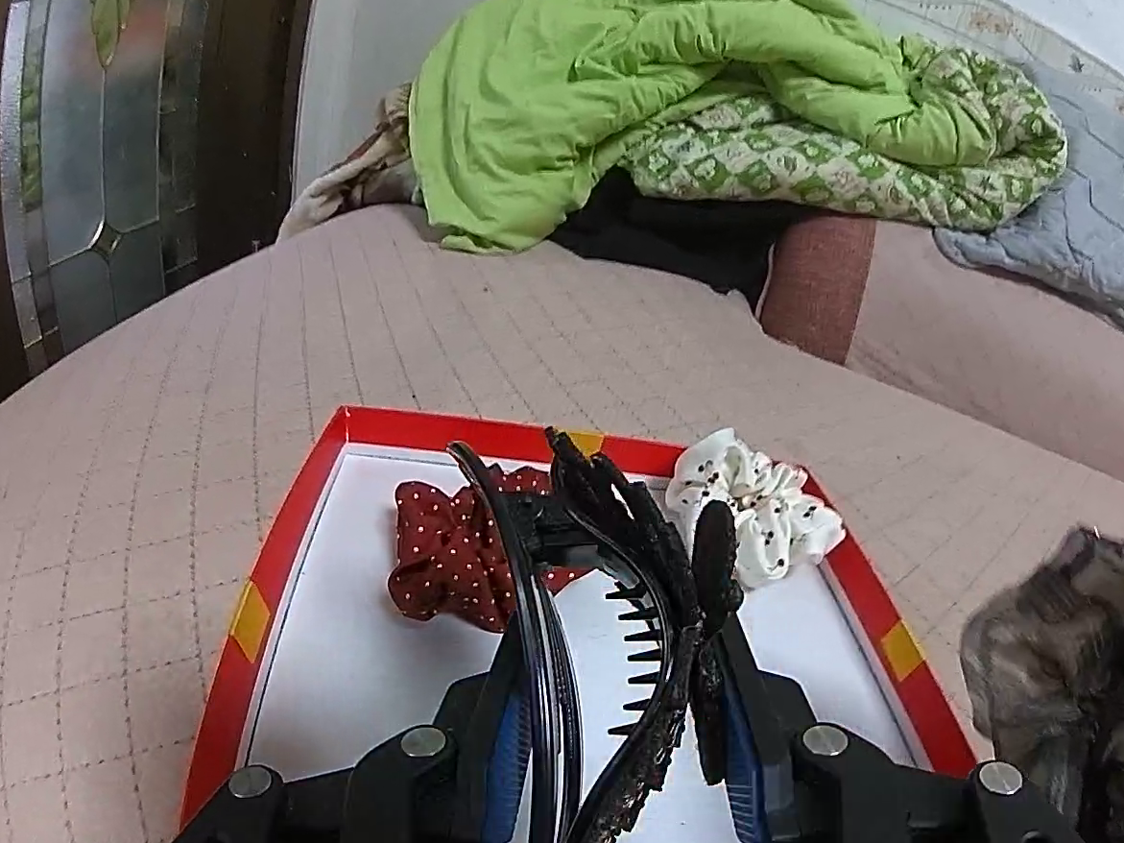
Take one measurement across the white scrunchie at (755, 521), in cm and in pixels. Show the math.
True size ≈ 8.1 cm
Edge pixels: (688, 449), (803, 564)
Size in the image = √((803 − 688)² + (564 − 449)²) = 163 px
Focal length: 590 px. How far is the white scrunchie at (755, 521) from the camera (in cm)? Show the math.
Distance = focal length × true size / size in the image = 590 × 8.1 / 163 = 29.3 cm
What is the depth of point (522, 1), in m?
0.57
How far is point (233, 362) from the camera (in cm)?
33.9
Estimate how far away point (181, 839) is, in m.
0.05
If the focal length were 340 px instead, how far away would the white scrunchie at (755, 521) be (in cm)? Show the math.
Distance = focal length × true size / size in the image = 340 × 8.1 / 163 = 16.9 cm
